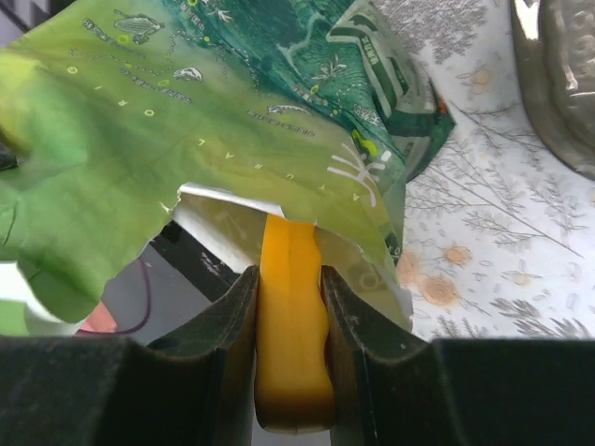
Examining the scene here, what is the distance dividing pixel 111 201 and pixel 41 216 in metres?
0.021

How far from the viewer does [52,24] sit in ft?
0.616

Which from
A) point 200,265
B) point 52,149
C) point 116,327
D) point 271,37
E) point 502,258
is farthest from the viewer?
point 116,327

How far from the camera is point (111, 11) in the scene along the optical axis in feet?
0.648

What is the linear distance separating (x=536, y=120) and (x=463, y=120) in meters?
0.082

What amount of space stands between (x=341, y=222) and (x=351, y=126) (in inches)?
3.25

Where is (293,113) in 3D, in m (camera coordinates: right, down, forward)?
(-0.002, -0.058, 0.196)

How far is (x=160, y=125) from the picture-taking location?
16.4cm

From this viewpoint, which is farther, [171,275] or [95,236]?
[171,275]

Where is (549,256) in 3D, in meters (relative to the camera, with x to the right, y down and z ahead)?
(0.179, 0.024, 0.258)

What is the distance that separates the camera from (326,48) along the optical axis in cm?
20.8

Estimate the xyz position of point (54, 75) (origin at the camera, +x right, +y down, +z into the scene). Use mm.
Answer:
(-111, -68, 168)

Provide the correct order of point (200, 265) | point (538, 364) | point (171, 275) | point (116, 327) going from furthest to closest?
point (116, 327) → point (171, 275) → point (200, 265) → point (538, 364)

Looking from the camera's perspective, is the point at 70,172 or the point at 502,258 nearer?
the point at 70,172

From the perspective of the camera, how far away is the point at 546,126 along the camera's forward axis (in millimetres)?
179

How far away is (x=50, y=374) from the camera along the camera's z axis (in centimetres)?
3.2

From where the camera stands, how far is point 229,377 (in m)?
0.067

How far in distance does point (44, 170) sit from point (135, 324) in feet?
1.992

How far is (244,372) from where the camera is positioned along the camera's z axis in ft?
0.283

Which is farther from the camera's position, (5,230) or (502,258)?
(502,258)

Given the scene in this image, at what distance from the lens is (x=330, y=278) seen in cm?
12.5

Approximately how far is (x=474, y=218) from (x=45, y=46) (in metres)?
0.290

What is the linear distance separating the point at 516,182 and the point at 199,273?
15.41 inches
